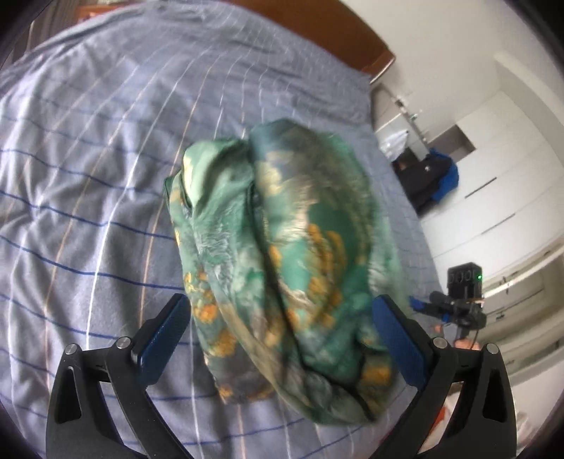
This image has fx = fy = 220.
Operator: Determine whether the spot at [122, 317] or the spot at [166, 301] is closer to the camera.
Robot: the spot at [122, 317]
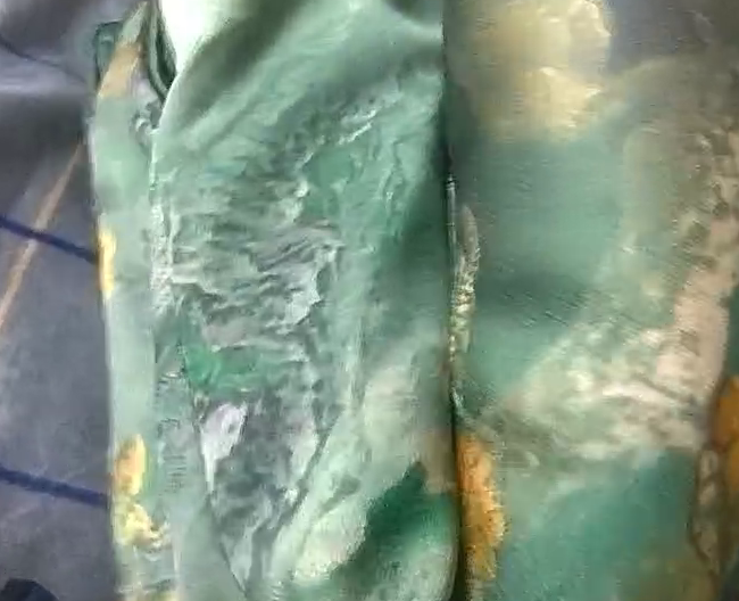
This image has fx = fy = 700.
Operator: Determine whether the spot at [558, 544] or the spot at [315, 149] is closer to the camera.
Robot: the spot at [558, 544]
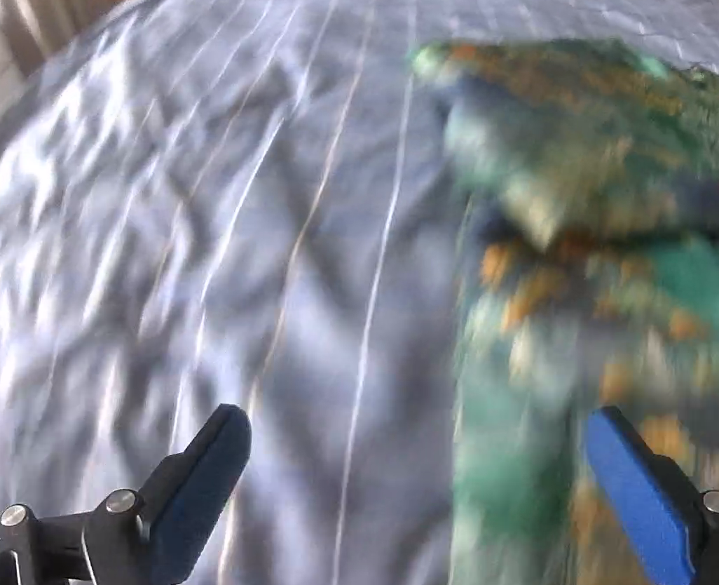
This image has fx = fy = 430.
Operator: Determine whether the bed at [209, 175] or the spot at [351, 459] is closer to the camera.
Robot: the spot at [351, 459]
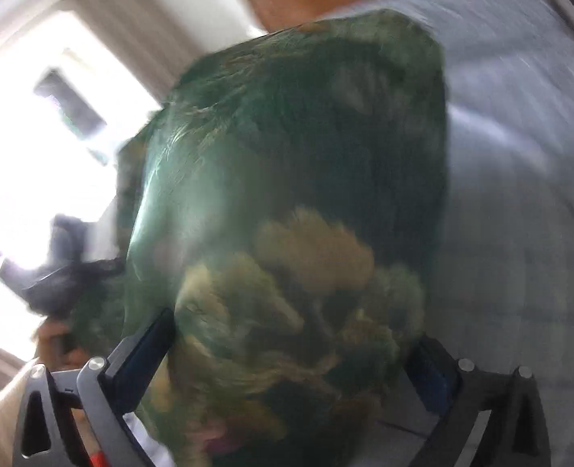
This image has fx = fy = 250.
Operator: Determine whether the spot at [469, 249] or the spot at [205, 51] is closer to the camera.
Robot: the spot at [469, 249]
